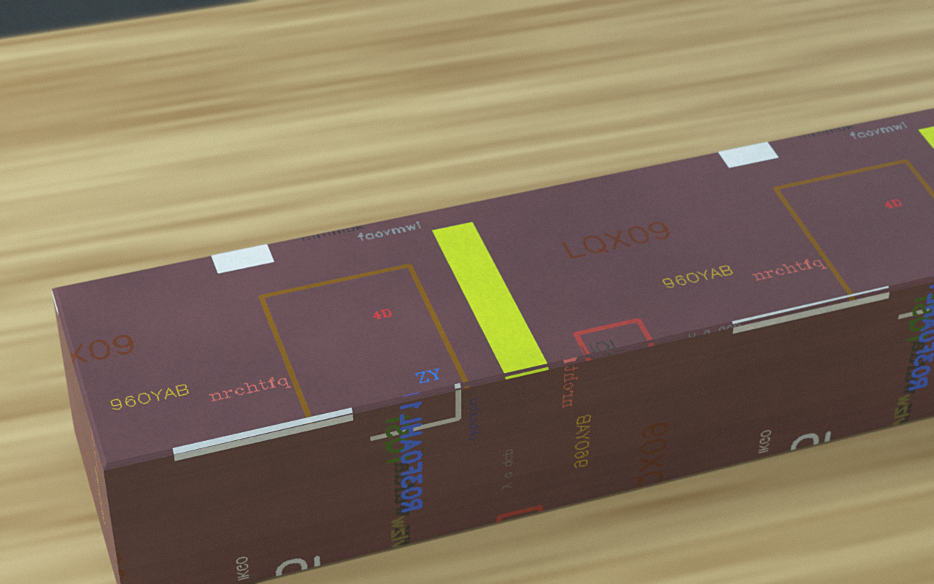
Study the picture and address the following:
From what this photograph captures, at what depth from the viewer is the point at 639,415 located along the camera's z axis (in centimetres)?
38.5

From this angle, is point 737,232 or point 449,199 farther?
point 449,199

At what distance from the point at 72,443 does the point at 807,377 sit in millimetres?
141

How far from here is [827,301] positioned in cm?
38.2

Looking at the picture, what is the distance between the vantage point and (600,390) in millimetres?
377

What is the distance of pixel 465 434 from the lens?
37.3 centimetres

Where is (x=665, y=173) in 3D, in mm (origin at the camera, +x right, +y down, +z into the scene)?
(39, -23, 410)

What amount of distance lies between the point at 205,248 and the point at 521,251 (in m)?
0.088

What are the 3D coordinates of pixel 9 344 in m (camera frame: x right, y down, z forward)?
(-0.093, 0.011, 0.427)

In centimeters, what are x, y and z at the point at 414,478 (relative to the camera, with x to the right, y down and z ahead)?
(-0.9, 3.3, 37.6)

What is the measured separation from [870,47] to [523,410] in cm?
18.1

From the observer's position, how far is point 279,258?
1.278ft

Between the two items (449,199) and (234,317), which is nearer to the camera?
(234,317)

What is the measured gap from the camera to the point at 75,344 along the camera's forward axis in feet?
1.219

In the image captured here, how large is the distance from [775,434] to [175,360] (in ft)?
0.380

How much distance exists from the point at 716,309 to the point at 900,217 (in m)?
0.046

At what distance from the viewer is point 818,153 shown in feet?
1.362

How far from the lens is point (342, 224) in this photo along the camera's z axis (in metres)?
0.457

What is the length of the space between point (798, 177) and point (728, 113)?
8.2 centimetres

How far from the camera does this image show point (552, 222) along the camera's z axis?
0.398m
